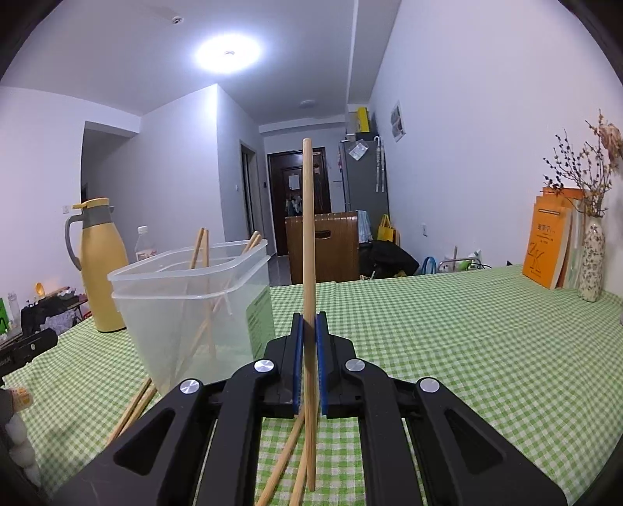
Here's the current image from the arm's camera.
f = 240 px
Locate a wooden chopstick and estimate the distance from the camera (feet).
[308, 241], 0.5 ft

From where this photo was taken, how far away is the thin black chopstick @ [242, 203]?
I don't see a thin black chopstick.

